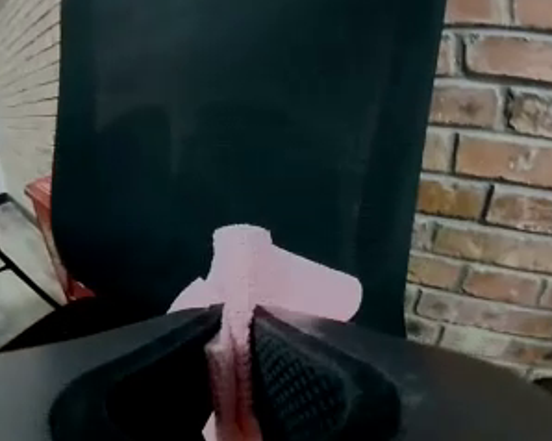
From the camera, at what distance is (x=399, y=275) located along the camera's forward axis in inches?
9.63

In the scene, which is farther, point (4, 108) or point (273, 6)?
point (4, 108)

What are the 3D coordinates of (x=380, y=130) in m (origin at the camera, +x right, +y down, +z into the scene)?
(0.094, -0.076, 0.232)

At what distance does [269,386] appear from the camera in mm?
108

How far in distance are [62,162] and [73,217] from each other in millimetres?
84

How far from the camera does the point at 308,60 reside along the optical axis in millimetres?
243

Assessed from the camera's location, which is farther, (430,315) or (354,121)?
(430,315)

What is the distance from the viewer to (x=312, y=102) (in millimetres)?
249

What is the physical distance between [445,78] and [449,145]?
0.076m

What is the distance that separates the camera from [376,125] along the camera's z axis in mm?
233

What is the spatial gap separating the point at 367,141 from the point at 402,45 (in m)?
0.095

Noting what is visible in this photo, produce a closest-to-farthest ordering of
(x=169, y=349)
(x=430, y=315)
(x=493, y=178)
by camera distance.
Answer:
(x=169, y=349), (x=493, y=178), (x=430, y=315)

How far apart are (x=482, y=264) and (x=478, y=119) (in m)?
0.181

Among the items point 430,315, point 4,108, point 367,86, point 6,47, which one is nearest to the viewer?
point 367,86

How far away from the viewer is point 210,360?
0.344 feet

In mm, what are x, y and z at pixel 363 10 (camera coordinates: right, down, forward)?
(91, -194, 216)

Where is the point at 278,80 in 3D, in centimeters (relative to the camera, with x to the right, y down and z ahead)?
(0.6, -13.8, 25.5)

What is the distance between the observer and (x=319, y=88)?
0.803 ft

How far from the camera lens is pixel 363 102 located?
0.233 m

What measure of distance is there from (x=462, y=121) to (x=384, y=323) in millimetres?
231

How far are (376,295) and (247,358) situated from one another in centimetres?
18.1

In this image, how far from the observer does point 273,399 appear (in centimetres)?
10.7

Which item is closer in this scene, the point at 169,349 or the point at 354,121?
the point at 169,349
